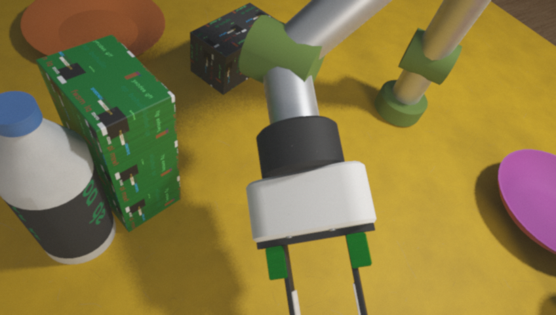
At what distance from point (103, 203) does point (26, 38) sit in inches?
12.78

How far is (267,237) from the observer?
289 millimetres

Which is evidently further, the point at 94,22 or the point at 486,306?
the point at 94,22

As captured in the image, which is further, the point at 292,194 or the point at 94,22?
the point at 94,22

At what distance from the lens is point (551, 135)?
2.056ft

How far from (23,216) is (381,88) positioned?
0.48 meters

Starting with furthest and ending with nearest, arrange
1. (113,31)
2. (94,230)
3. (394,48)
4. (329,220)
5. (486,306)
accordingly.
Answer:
(394,48), (113,31), (486,306), (94,230), (329,220)

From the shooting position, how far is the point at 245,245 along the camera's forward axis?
41.5 cm

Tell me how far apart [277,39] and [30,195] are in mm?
224

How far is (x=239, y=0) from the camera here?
0.70 metres

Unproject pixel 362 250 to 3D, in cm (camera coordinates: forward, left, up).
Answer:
(27.9, -6.4, -6.9)

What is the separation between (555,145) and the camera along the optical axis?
61.3cm

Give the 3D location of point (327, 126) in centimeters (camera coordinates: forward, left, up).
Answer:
(29.5, -3.9, 2.5)

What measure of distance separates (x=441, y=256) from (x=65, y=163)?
41.2 cm

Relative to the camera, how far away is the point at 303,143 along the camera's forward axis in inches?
11.16

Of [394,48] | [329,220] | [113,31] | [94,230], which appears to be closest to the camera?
[329,220]

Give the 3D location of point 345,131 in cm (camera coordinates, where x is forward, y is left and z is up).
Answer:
(54.8, -10.0, 3.8)

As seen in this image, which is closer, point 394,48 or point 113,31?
point 113,31

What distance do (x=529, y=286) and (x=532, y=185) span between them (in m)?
0.16

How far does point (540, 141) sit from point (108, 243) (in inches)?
25.89

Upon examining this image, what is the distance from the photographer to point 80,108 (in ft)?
0.91

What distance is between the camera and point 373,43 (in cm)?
69.6

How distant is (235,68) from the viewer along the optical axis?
1.734 feet
